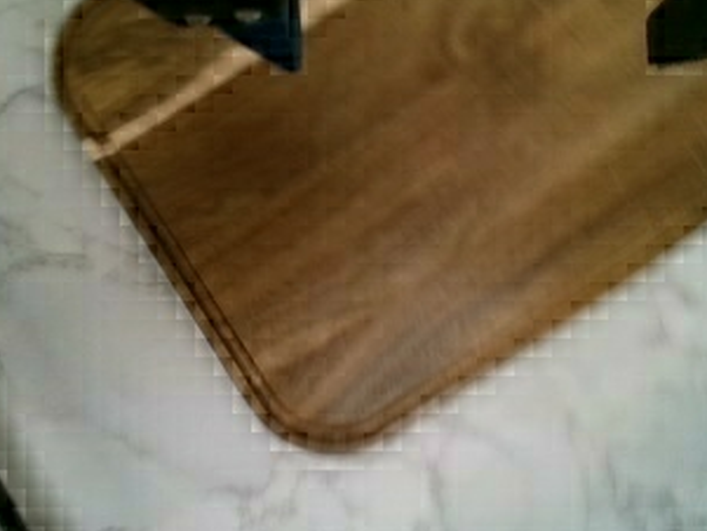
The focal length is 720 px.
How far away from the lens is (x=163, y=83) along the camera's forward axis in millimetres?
425

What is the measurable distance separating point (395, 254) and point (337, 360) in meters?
0.069

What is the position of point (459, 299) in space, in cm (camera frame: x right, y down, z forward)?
(6.0, 1.9, 41.2)

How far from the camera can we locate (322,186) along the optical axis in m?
0.418

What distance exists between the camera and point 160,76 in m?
0.426

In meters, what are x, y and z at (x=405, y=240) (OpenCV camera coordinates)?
(0.030, -0.014, 0.415)

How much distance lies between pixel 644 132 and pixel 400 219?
0.492ft

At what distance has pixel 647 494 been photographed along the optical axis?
42.1 cm

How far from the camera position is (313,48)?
426mm

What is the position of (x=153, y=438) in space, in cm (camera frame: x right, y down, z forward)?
(-11.5, 10.0, 41.6)

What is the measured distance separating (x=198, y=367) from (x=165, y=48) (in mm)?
191

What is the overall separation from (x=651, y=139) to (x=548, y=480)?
0.204 metres

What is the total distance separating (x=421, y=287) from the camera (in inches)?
16.25

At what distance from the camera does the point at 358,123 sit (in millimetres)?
421

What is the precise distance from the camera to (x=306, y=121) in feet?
1.383

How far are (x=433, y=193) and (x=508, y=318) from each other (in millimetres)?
82

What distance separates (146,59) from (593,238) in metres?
0.281

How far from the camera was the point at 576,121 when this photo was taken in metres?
0.424
